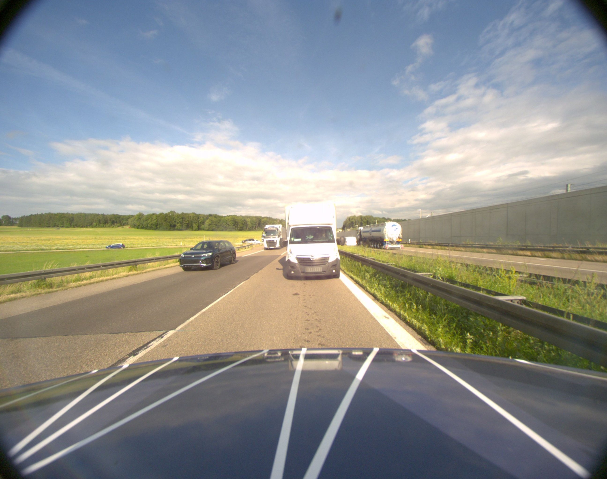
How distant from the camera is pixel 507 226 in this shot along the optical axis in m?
26.5

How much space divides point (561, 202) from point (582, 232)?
10.9 feet

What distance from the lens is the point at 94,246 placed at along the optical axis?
63.3m

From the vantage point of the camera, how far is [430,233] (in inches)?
1682

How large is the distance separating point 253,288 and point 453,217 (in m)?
39.8

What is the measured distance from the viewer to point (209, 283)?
865 centimetres

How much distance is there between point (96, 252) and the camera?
48.6 m

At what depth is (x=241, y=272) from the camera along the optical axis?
11.0 meters

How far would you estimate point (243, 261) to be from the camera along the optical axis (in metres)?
17.1

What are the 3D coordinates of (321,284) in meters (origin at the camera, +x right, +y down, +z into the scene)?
(0.61, 1.54, 7.72)

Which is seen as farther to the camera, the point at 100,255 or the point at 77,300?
the point at 100,255

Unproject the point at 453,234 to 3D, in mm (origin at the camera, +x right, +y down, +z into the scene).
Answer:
(25210, -1161, 36176)

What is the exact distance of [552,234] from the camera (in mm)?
21623

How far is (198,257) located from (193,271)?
1900mm

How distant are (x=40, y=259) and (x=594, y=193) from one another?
72.4m

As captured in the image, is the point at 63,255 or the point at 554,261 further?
the point at 63,255

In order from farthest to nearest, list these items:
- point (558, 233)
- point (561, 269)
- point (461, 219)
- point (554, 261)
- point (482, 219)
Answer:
1. point (461, 219)
2. point (482, 219)
3. point (558, 233)
4. point (554, 261)
5. point (561, 269)

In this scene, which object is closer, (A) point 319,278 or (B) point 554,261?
(A) point 319,278

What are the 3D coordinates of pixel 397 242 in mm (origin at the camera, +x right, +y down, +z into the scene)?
(11685, 97, 26854)

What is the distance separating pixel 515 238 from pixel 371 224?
17813 mm

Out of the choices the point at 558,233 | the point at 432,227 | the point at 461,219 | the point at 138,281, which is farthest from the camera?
the point at 432,227

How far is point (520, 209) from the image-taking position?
2480cm

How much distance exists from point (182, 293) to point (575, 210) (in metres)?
32.2
